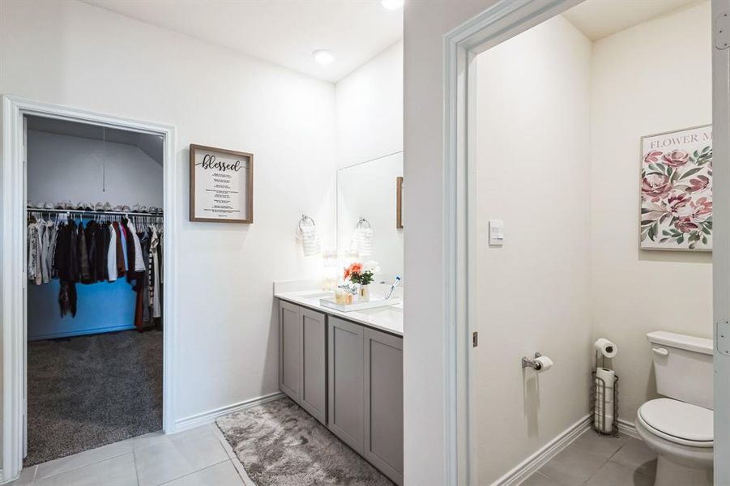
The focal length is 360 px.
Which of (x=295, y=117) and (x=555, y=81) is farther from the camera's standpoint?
(x=295, y=117)

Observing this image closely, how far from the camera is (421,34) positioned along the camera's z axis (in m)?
1.48

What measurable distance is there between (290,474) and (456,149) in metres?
1.90

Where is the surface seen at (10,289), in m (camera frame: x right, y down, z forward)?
(-1.90, 0.25, 1.96)

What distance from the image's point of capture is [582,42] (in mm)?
2395

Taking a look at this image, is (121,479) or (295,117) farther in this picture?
(295,117)

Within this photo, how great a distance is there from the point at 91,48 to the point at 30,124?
3218mm

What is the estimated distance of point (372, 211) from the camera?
9.52 feet

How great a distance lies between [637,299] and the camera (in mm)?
2301

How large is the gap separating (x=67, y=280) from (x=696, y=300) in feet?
19.3

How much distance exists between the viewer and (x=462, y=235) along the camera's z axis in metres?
1.36

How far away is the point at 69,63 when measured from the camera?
2.15 meters

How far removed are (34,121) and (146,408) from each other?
12.4 feet

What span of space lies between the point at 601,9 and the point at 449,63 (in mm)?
1501

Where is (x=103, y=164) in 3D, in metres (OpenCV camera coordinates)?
(-3.62, -1.09, 5.04)

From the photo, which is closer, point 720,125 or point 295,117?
point 720,125

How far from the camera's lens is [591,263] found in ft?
8.14

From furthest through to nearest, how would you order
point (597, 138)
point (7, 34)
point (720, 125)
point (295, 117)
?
point (295, 117) → point (597, 138) → point (7, 34) → point (720, 125)

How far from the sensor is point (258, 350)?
290cm

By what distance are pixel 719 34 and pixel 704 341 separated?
6.13ft

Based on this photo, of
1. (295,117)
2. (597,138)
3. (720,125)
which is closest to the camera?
(720,125)

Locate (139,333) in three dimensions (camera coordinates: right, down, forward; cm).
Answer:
(-313, 125, 505)

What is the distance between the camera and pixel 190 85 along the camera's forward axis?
8.46 ft
